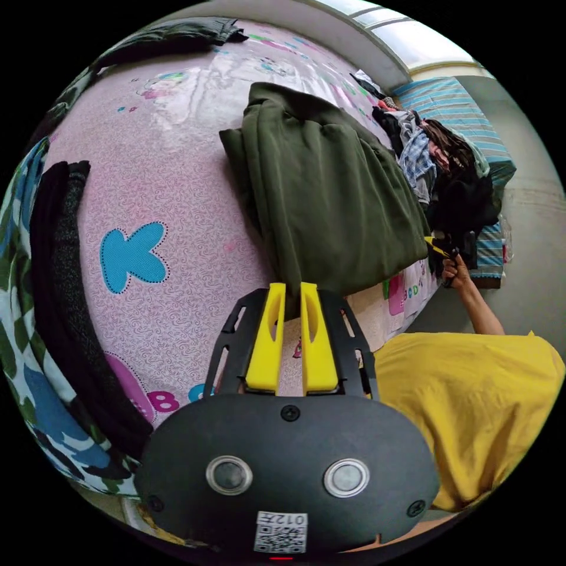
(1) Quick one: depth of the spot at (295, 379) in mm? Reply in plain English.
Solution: I'd estimate 246 millimetres.
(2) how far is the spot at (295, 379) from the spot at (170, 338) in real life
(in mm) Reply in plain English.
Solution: The distance is about 196 millimetres.
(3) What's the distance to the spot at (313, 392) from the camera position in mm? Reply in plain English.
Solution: The spot at (313, 392) sits about 61 millimetres away.
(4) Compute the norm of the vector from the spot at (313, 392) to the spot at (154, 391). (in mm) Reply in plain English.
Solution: approx 214 millimetres
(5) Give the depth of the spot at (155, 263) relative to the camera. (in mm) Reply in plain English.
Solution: 152 millimetres or so.
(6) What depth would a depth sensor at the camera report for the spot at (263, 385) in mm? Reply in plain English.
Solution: About 61 millimetres.
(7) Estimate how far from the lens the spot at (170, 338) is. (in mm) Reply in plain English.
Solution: 161 millimetres from the camera.
